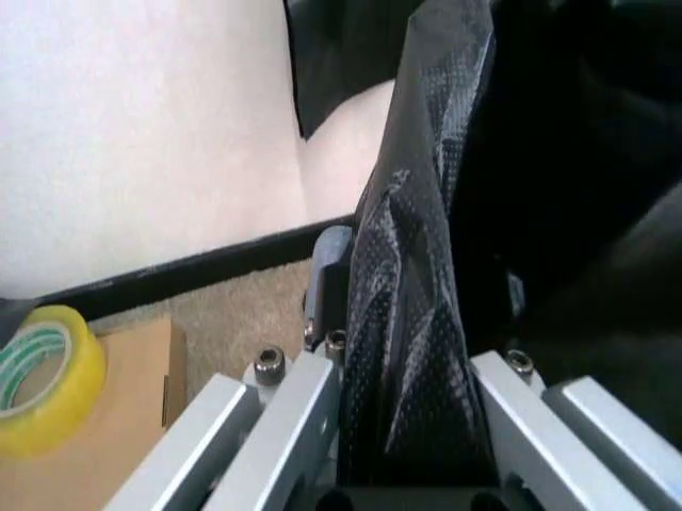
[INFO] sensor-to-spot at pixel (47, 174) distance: 0.400 m
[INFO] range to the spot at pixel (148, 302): 0.537 m
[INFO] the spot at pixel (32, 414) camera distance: 0.342 m
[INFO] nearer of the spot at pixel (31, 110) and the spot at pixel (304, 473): The spot at pixel (304, 473)
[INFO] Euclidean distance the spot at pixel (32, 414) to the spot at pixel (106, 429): 0.065 m
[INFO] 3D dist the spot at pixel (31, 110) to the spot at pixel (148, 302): 0.246 m
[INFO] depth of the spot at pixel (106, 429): 0.372 m
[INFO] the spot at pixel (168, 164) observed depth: 0.436 m
